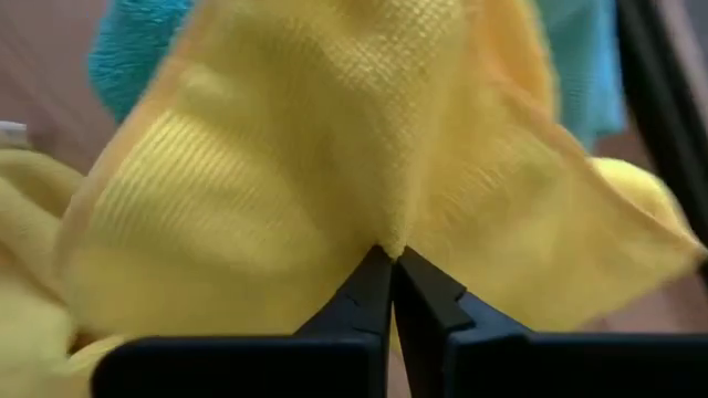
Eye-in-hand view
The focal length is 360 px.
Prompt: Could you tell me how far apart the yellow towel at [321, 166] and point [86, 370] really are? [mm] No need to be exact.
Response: My estimate is 129 mm.

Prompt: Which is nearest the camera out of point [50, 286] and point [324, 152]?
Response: Point [324, 152] is the nearer one.

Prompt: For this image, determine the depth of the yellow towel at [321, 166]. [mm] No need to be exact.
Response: Looks like 98 mm.

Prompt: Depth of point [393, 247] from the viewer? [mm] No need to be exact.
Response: 99 mm or so.

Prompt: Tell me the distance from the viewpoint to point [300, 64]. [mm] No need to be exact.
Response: Somewhere near 87 mm.

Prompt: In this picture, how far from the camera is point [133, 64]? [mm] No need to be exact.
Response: It's roughly 122 mm from the lens.

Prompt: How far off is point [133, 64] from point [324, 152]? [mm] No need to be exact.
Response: ~80 mm

